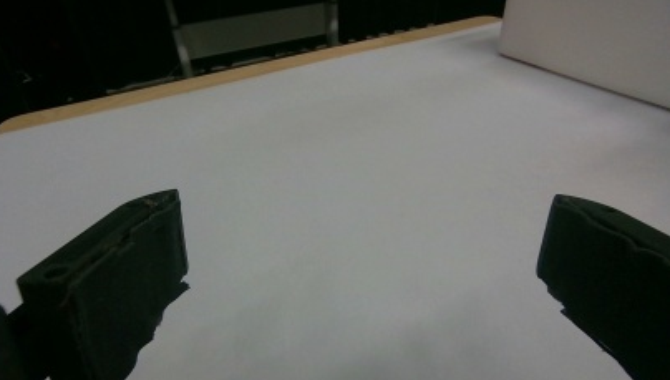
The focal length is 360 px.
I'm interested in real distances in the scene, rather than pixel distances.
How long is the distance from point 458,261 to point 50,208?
10.80 inches

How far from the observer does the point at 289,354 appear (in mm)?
165

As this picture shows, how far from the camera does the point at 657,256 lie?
0.204 feet

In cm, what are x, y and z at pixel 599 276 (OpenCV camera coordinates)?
(5.4, 1.7, 7.3)

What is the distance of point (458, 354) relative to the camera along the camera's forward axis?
0.16 m

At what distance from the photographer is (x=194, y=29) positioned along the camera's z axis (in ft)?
5.05

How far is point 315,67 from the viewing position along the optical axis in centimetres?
45.2

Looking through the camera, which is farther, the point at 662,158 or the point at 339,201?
the point at 662,158

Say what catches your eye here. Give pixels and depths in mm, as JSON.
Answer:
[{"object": "white tray", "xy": [591, 43], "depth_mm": 372}]

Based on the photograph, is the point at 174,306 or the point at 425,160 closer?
the point at 174,306

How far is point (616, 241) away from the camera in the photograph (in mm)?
69

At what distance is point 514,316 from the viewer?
0.18 m

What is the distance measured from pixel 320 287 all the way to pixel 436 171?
134mm

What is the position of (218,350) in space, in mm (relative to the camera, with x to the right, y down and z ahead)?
(-55, 75, 166)

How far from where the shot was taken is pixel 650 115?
0.34 metres

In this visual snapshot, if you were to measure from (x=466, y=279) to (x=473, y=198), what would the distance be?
72 mm

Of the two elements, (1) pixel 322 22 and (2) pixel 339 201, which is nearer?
(2) pixel 339 201

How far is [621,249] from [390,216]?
169 millimetres
